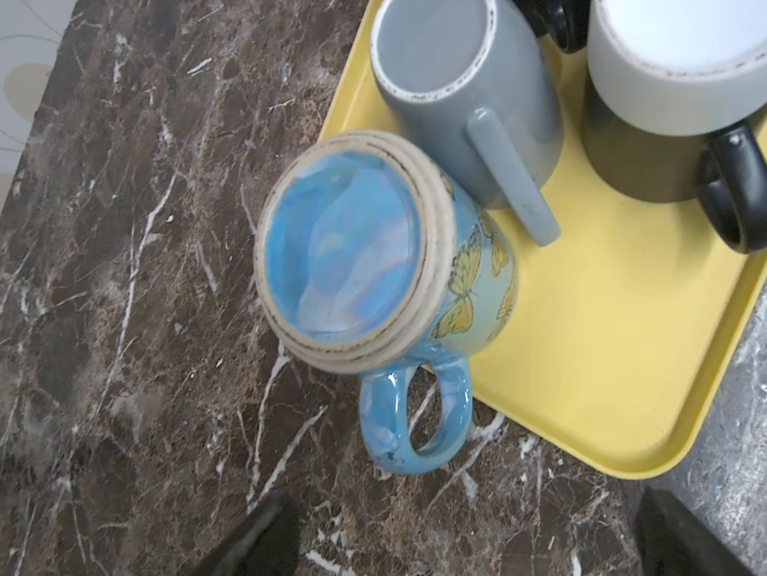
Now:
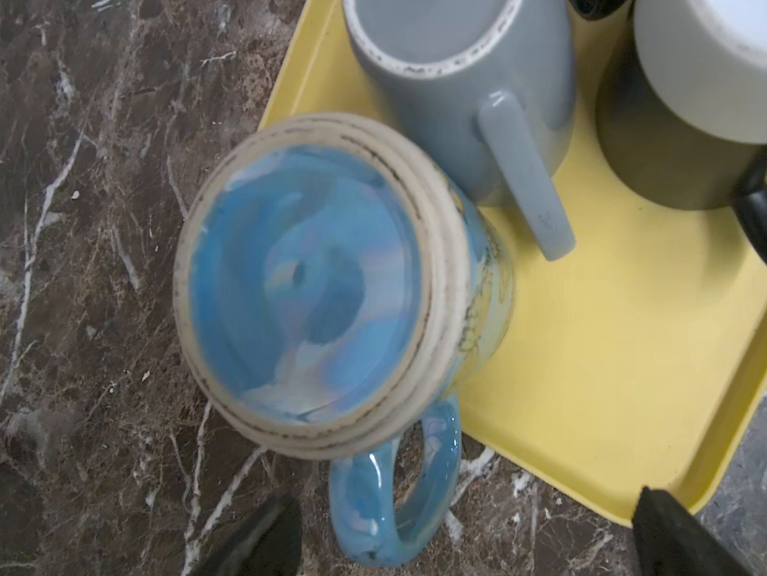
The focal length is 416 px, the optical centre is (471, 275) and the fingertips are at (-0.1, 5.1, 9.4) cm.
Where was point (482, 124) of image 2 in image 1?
[470, 133]
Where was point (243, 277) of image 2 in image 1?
[300, 245]
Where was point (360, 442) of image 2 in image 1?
[379, 356]
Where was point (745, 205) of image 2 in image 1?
[706, 193]
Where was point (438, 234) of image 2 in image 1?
[431, 205]
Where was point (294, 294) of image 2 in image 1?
[334, 255]
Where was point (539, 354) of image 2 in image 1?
[540, 331]
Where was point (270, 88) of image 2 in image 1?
[320, 125]
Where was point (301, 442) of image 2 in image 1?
[339, 355]
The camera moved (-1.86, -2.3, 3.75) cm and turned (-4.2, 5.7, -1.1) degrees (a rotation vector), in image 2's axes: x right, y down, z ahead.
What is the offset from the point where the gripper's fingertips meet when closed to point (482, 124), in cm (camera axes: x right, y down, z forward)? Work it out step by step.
In image 1: (470, 133)
Lens distortion: small
Without the rotation = (470, 133) rotated by (4.2, -5.7, 1.1) degrees = (431, 97)
Disparity in x = 431 − 482 = -51 px
Pixels from centre = 431 − 471 = -40 px
Depth = (focal length × move right − pixels from centre × move ahead) / disparity = (416 × (-1.86) − (-40) × 3.75) / (-51) = (-773.76 − (-150)) / (-51) = -623.76 / (-51) = 12.2 cm
Right of the camera ≈ 0.3 cm
Down from the camera ≈ -4.1 cm
From the fingertips = (right, down, depth) − fingertips = (0.3, -4.1, 12.2) − (-0.1, 5.1, 9.4) = (0.4, -9.2, 2.8) cm
Between the fingers? no
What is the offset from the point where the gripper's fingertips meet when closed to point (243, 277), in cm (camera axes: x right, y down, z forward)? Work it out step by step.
In image 1: (300, 245)
Lens distortion: small
Without the rotation = (300, 245) rotated by (4.2, -5.7, 1.1) degrees = (249, 208)
Disparity in y = 208 − 277 = -69 px
Pixels from centre = 208 − 275 = -67 px
Depth = (focal length × move down − pixels from centre × move ahead) / disparity = (416 × (-2.3) − (-67) × 3.75) / (-69) = (-956.8 − (-251.25)) / (-69) = -705.55 / (-69) = 10.2 cm
Right of the camera = (x − centre x) × depth / focal length = (243 − 471) × 10.2 / 416 = -5.6 cm
Down from the camera = (y − centre y) × depth / focal length = (277 − 275) × 10.2 / 416 = 0.0 cm
From the fingertips = (right, down, depth) − fingertips = (-5.6, 0.0, 10.2) − (-0.1, 5.1, 9.4) = (-5.5, -5.1, 0.8) cm
Between the fingers? no
